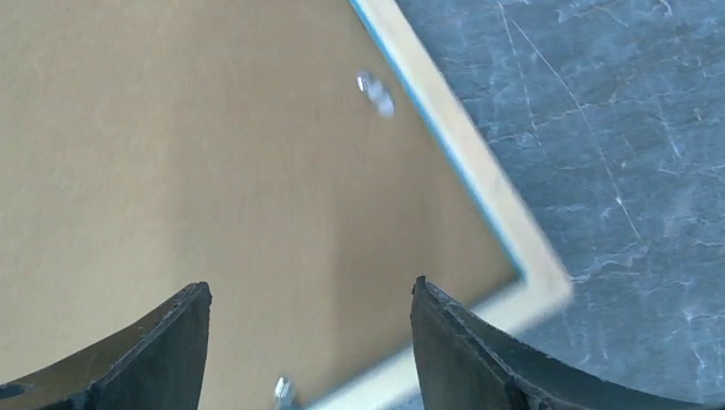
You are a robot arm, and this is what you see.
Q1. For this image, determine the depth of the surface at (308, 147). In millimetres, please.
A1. Around 248 mm.

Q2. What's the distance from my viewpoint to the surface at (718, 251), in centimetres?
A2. 24.9 cm, roughly.

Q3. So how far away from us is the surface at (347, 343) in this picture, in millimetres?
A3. Around 240 mm.

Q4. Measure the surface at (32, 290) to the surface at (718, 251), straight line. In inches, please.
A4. That's roughly 12.6 in.

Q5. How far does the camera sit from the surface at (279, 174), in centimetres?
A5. Somewhere near 24.6 cm.

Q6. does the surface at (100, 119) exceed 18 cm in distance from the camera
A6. yes

